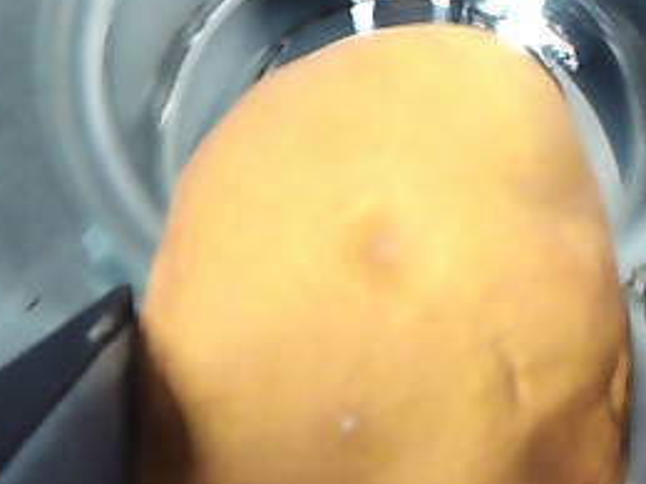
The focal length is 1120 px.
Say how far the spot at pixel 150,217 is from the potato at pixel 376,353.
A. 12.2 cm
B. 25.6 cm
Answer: B
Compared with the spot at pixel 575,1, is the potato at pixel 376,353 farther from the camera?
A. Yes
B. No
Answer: B
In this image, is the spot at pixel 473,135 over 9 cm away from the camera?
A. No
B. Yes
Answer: B
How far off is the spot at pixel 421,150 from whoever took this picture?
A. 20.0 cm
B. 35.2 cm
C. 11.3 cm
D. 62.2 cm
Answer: C
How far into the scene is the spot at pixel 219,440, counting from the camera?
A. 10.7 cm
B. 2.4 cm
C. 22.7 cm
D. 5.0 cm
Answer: A
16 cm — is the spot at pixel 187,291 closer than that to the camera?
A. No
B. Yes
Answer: B
